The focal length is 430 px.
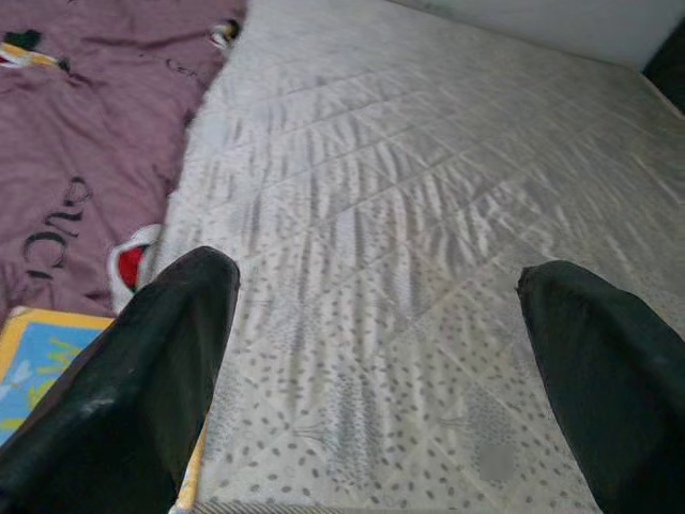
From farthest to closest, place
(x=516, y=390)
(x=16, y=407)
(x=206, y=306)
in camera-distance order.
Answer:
(x=516, y=390)
(x=16, y=407)
(x=206, y=306)

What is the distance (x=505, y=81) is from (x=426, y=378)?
89.8 cm

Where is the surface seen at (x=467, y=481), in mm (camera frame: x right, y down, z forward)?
(118, 220, 419)

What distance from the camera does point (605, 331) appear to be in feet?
0.234

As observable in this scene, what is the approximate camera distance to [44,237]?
44.2cm

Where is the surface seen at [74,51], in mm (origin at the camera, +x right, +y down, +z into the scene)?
(-412, -307, 660)

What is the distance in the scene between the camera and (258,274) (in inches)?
20.17

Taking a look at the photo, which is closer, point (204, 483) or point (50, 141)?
point (204, 483)

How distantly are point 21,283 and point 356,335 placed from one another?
333 millimetres

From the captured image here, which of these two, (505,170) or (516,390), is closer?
(516,390)

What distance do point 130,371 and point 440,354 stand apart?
48.0 cm

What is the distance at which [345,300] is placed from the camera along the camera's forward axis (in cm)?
52.0

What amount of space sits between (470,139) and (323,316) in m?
0.539

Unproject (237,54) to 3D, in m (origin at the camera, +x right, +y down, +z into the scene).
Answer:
(-0.208, -0.384, 0.836)

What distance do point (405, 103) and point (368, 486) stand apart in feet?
2.358

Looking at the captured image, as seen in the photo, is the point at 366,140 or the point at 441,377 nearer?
the point at 441,377

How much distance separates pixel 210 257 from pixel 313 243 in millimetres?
478

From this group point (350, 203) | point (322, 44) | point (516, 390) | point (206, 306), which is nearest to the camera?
point (206, 306)

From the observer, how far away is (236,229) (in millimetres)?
548

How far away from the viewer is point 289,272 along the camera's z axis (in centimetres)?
52.6

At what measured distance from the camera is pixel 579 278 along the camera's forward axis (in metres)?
0.086

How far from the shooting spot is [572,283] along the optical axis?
0.277ft

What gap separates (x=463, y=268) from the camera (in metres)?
0.613
